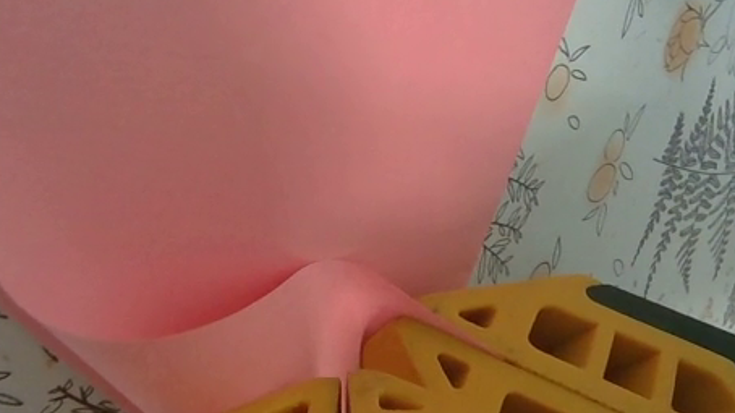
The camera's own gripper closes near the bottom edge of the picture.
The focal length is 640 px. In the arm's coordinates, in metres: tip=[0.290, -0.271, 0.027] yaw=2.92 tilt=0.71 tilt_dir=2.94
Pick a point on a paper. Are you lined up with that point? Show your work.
Paper: pixel (274, 38)
Going straight down, the gripper lands at: (300, 367)
Error right in the picture ≈ 0.003 m
Error up in the picture ≈ 0.052 m
Picture right, in the arm's axes = (cos(yaw), sin(yaw)) = (cos(2.92), sin(2.92)) = (-0.976, 0.220)
Picture up, in the arm's axes = (-sin(yaw), cos(yaw)) = (-0.220, -0.976)
Move = error right × picture right + error up × picture up = 0.003 × (-0.976, 0.220) + 0.052 × (-0.220, -0.976) = (-0.014, -0.050) m
Target = tip + move = (0.290, -0.271) + (-0.014, -0.050) = (0.276, -0.321) m
Length of the move = √((-0.014)² + (-0.050)²) = 0.052 m
Lined up (within 0.02 m)? 0.052 ≥ 0.02, so no
